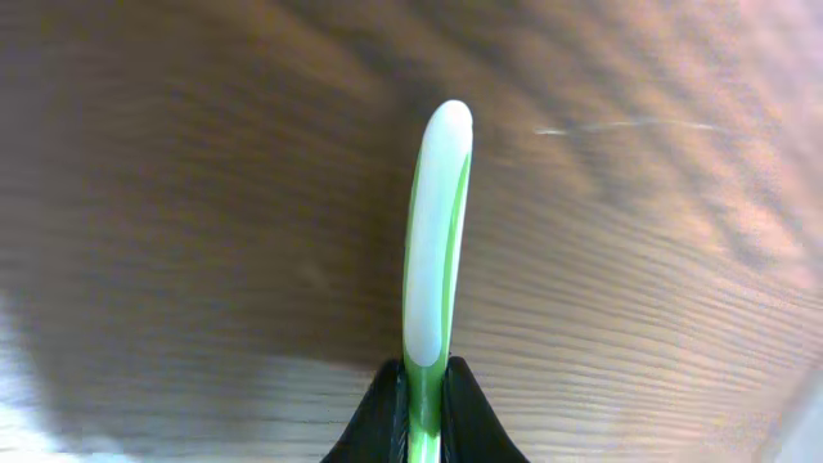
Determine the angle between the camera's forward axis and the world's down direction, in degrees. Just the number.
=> 31
